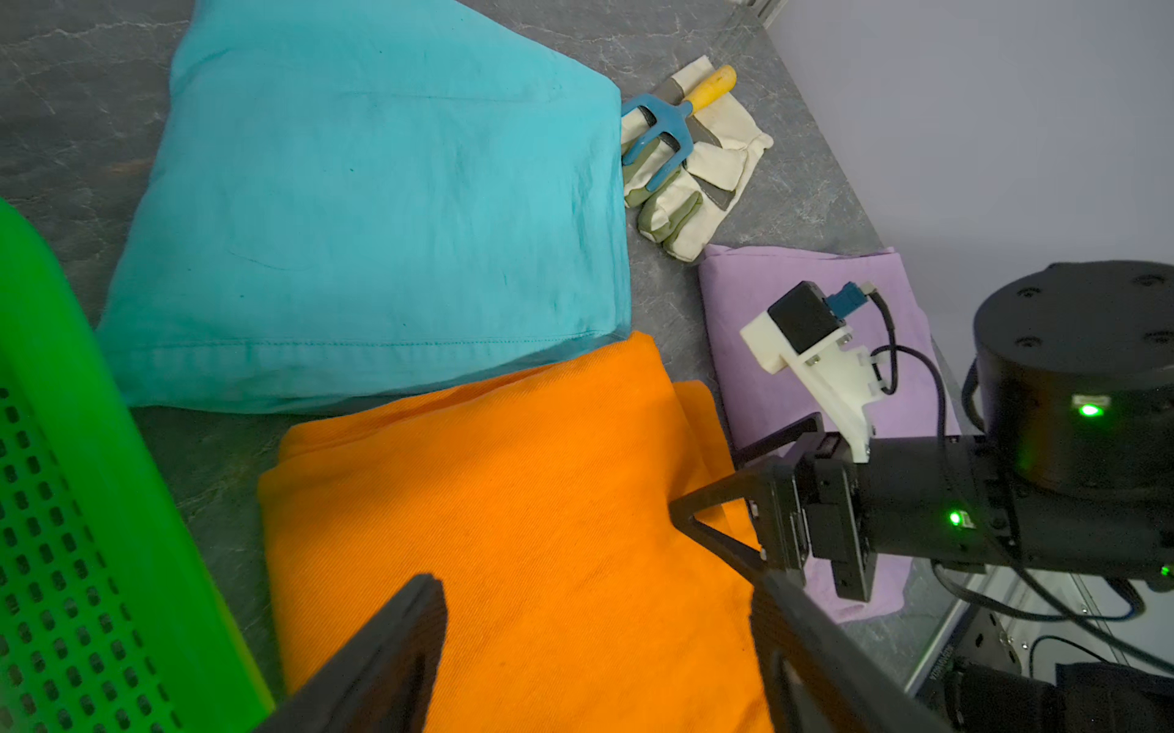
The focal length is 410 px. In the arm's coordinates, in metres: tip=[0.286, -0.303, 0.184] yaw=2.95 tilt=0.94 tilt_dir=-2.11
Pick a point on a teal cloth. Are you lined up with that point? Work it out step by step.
Teal cloth: pixel (376, 240)
Spot straight below the gripper: (479, 566)
Offset right in the picture ≈ -0.075 m
Offset up in the picture ≈ 0.161 m
Picture right, in the arm's axes = (cos(yaw), sin(yaw)) = (cos(2.95), sin(2.95)) = (-0.982, 0.190)
Picture up, in the arm's axes = (-sin(yaw), cos(yaw)) = (-0.190, -0.982)
Move = offset right × picture right + offset up × picture up = -0.075 × (-0.982, 0.190) + 0.161 × (-0.190, -0.982) = (0.043, -0.172) m
Target = tip + move = (0.286, -0.303) + (0.043, -0.172) = (0.329, -0.475) m
Distance to move = √(0.043² + (-0.172)²) = 0.177 m
Lined up (within 0.02 m)? 0.177 ≥ 0.02, so no
